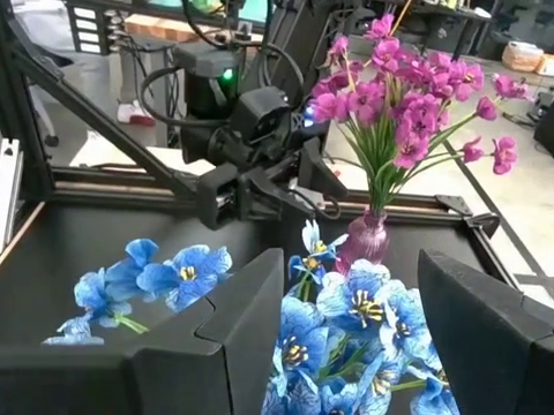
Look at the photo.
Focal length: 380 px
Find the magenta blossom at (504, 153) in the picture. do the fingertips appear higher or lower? Lower
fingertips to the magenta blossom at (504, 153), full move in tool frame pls Right by 0.168 metres, then down by 0.028 metres, then forward by 0.269 metres
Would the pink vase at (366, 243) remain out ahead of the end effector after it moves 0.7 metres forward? No
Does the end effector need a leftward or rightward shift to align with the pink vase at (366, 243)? Right
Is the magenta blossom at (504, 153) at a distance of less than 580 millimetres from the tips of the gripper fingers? Yes
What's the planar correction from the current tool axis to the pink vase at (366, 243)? Right by 0.045 metres, then down by 0.174 metres
